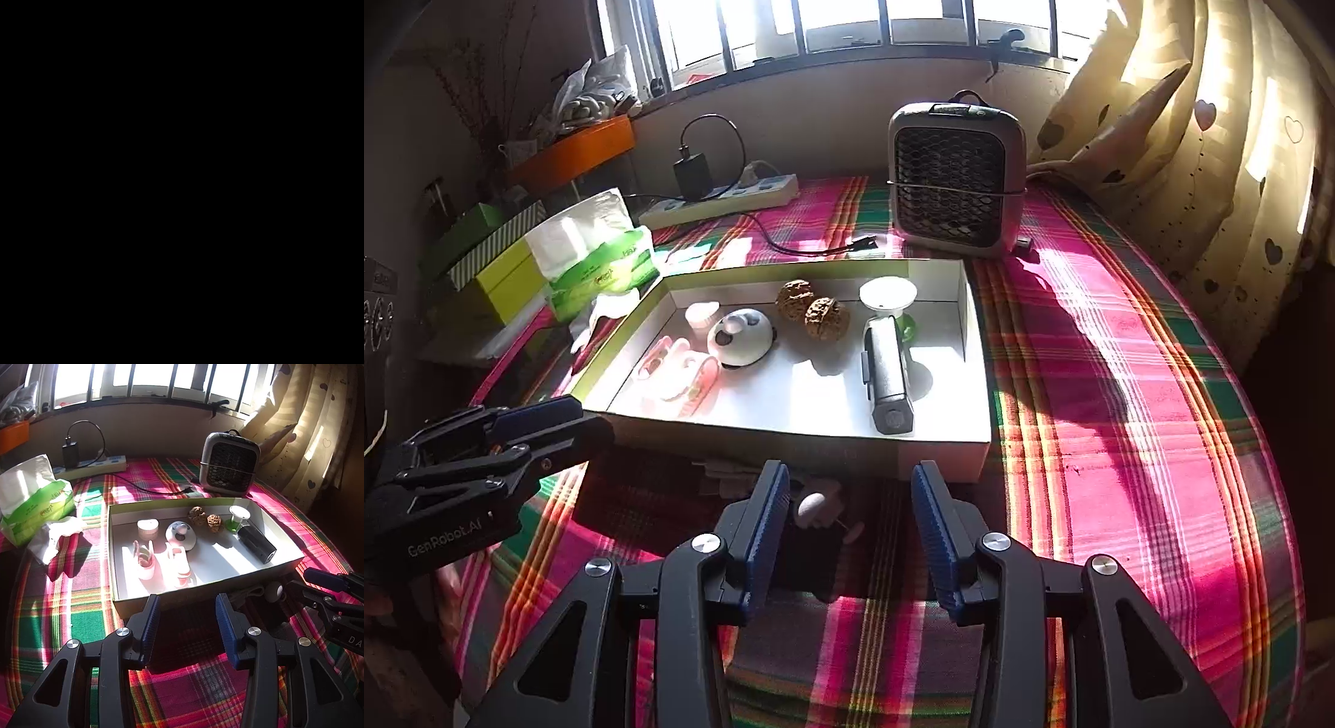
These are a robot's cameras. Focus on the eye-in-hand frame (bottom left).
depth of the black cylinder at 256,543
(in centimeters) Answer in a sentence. The picture puts the black cylinder at 256,543 at a depth of 22.1 centimetres.
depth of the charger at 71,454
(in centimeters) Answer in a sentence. The picture puts the charger at 71,454 at a depth of 33.3 centimetres.
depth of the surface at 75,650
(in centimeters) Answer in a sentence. The picture puts the surface at 75,650 at a depth of 5.7 centimetres.
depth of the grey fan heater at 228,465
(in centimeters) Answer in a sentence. The picture puts the grey fan heater at 228,465 at a depth of 31.5 centimetres.
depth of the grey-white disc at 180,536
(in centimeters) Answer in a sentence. The picture puts the grey-white disc at 180,536 at a depth of 21.3 centimetres.
